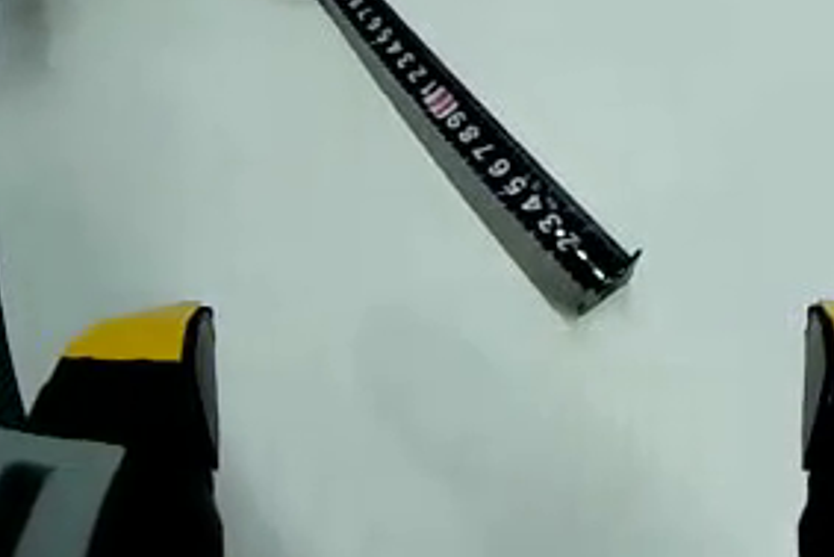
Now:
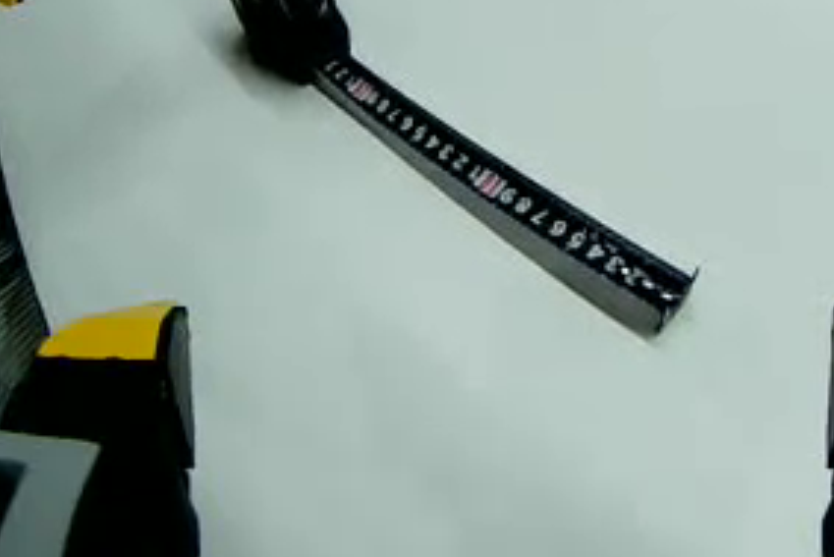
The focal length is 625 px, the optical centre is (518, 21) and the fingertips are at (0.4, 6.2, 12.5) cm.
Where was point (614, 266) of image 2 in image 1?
[549, 225]
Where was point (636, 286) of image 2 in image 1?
[566, 254]
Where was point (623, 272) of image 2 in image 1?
[557, 234]
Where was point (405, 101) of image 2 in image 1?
[377, 0]
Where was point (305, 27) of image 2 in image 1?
out of view
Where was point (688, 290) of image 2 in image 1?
[625, 272]
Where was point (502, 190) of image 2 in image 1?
[451, 112]
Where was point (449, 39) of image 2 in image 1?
out of view
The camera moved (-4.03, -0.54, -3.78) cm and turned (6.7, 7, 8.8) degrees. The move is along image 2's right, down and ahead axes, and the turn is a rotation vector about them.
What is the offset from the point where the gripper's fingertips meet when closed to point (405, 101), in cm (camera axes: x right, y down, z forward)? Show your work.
Match in image 1: (377, 0)
Lens distortion: small
Without the rotation = (377, 0) rotated by (-6.7, -7, -8.8) degrees = (297, 102)
Disparity in x = 297 − 405 = -108 px
Pixels from centre = 297 − 518 = -221 px
Depth = (focal length × move right − pixels from centre × move ahead) ÷ disparity = (625 × (-4.03) − (-221) × (-3.78)) ÷ (-108) = (-2518.75 − 835.38) ÷ (-108) = -3354.13 ÷ (-108) = 31.1 cm
Right of the camera = (x − centre x) × depth ÷ focal length = (405 − 518) × 31.1 ÷ 625 = -5.6 cm
Down from the camera = (y − centre y) × depth ÷ focal length = (101 − 21) × 31.1 ÷ 625 = 4.0 cm
Offset = (right, down, depth) − fingertips = (-5.6, 4.0, 31.1) − (0.4, 6.2, 12.5) = (-6.0, -2.2, 18.6) cm
Between the fingers? no
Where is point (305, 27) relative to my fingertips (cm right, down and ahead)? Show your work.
Match in image 1: out of view, so can't triangulate
Depth by eye ≈ 33.4 cm
Right of the camera ≈ -11.9 cm
Down from the camera ≈ 0.4 cm
Offset = (right, down, depth) − fingertips = (-11.9, 0.4, 33.4) − (0.4, 6.2, 12.5) = (-12.3, -5.8, 20.9) cm
Between the fingers? no
